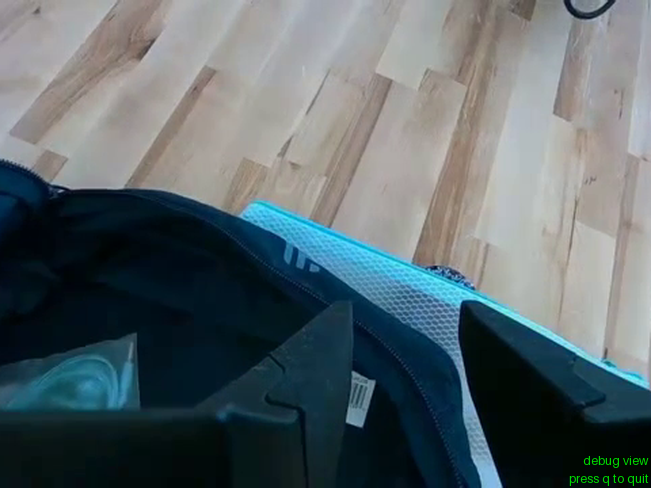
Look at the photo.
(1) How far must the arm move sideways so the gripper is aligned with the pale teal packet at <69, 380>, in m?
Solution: left by 0.194 m
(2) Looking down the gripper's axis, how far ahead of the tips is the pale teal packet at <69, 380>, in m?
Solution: 0.124 m
